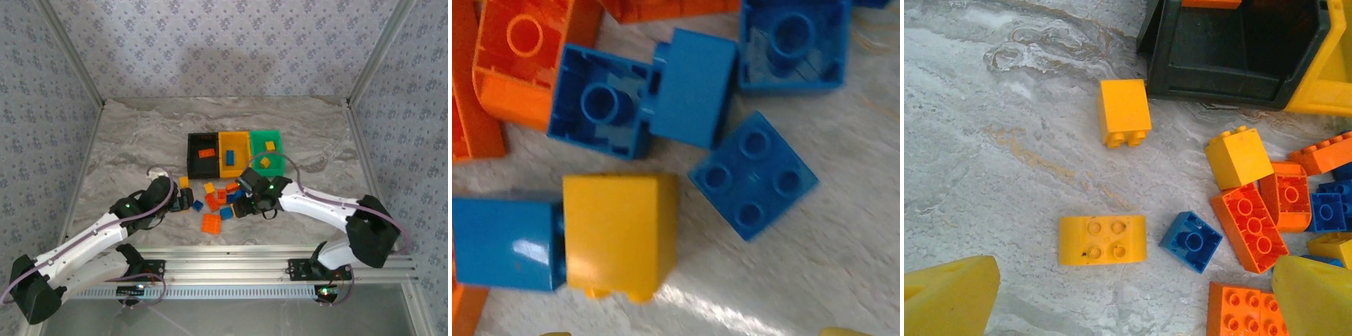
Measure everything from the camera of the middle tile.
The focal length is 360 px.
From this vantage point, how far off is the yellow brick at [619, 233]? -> roughly 0.115 m
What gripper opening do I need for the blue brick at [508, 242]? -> roughly 0.040 m
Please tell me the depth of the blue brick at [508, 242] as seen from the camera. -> roughly 0.122 m
